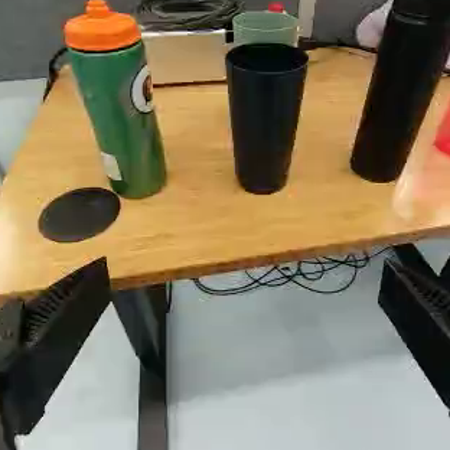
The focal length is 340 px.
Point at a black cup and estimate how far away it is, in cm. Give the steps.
Pixel: (264, 123)
Endpoints: (266, 43), (266, 193)
Apparent size = 193 − 43 = 150 px
Actual size ≈ 18.1 cm
Distance from the camera = focal length × actual size / apparent size = 340 × 18.1 / 150 = 41.0 cm
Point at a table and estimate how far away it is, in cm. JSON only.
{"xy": [191, 234], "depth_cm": 40.1}
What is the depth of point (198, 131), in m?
0.569
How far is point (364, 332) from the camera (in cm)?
104.5
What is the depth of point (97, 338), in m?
1.030
